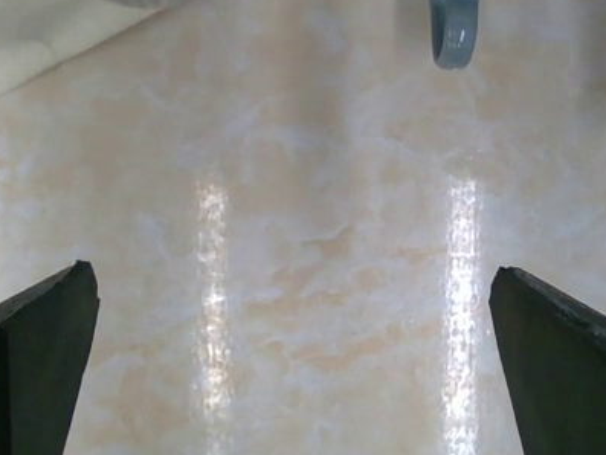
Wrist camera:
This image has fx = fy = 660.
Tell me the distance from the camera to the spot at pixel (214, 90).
33.4 centimeters.
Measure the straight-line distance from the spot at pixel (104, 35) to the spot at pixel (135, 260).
11.4 centimeters.
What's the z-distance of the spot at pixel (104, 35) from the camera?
31.6 centimeters.
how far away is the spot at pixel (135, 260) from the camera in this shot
34.7 centimeters.
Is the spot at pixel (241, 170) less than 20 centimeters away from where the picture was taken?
No.
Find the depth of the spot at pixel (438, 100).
33.0 centimeters.
